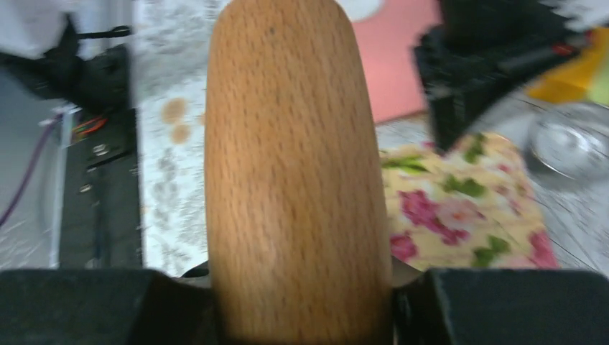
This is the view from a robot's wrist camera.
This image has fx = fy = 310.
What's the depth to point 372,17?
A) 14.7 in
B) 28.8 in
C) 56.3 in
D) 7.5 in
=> A) 14.7 in
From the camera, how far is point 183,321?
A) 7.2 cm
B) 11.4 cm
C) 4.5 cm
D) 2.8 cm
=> C) 4.5 cm
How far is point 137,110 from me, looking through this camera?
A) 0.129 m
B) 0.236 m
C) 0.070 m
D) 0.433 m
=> D) 0.433 m
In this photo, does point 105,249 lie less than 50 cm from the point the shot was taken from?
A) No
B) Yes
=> B) Yes
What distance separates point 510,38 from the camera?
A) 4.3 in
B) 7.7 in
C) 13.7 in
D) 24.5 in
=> B) 7.7 in
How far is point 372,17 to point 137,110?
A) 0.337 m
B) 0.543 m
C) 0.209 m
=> A) 0.337 m
